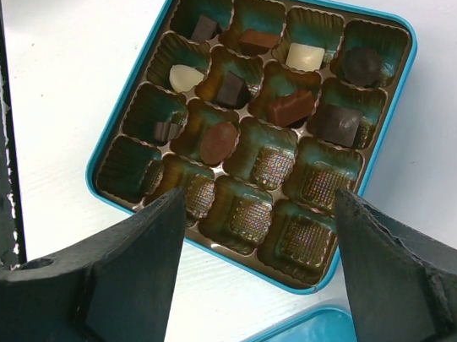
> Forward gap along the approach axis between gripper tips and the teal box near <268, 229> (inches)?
about 1.3 inches
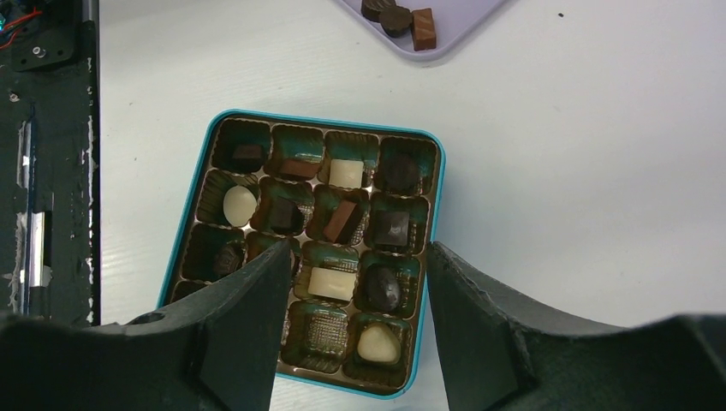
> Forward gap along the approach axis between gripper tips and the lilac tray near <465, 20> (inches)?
about 10.9 inches
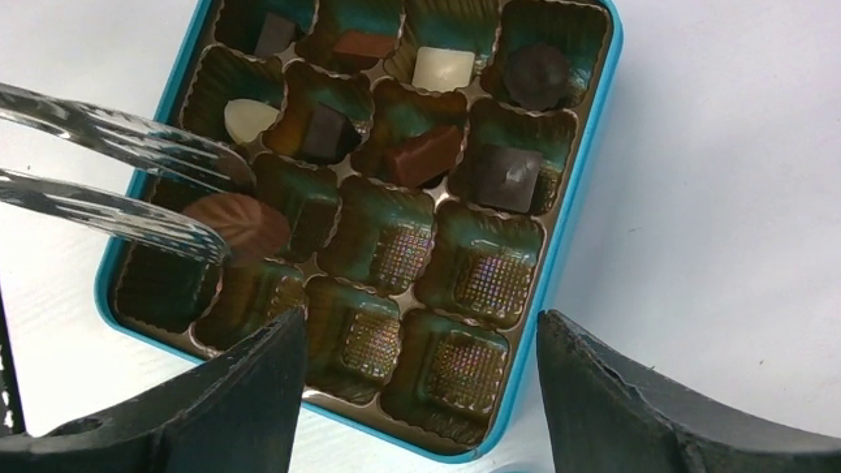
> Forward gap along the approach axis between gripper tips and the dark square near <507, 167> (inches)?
about 3.8 inches
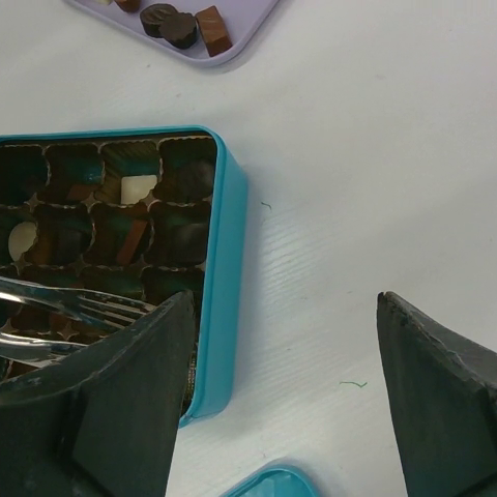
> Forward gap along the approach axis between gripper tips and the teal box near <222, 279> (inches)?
about 3.1 inches
